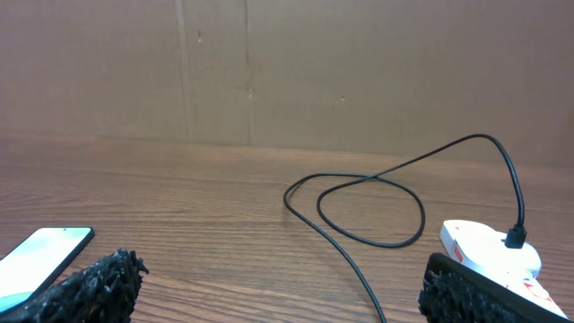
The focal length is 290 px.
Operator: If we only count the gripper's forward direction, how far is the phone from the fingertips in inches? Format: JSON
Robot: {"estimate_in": 6.9}
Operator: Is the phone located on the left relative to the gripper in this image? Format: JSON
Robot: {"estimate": true}
